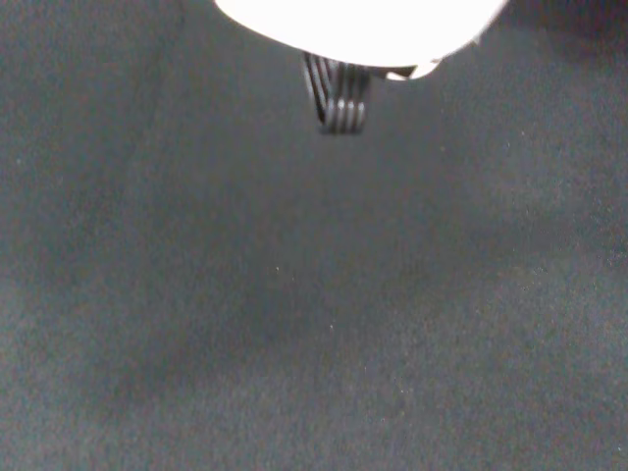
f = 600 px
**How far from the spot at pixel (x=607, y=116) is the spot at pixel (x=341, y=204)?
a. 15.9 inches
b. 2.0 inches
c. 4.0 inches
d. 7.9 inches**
c

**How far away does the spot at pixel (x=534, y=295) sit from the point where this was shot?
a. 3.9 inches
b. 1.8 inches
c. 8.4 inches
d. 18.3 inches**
c

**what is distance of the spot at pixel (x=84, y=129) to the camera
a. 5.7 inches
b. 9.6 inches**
b

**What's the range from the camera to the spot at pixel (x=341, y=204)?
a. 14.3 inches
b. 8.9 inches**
b

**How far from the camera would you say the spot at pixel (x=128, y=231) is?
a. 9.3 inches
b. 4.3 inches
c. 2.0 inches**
a

